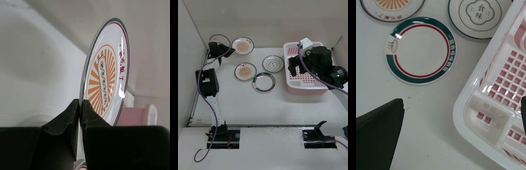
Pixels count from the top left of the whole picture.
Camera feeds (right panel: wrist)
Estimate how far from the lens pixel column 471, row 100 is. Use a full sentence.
The range from the camera to pixel column 471, row 100 is 39.7 centimeters.

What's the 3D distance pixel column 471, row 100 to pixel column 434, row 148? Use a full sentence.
A string stretched from pixel column 471, row 100 to pixel column 434, row 148 would measure 16.2 centimeters.

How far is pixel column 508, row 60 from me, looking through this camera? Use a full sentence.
The distance from the camera to pixel column 508, row 60 is 49.1 centimeters.

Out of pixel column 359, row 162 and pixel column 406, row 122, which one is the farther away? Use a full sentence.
Of pixel column 359, row 162 and pixel column 406, row 122, the more distant from the viewpoint is pixel column 406, row 122.

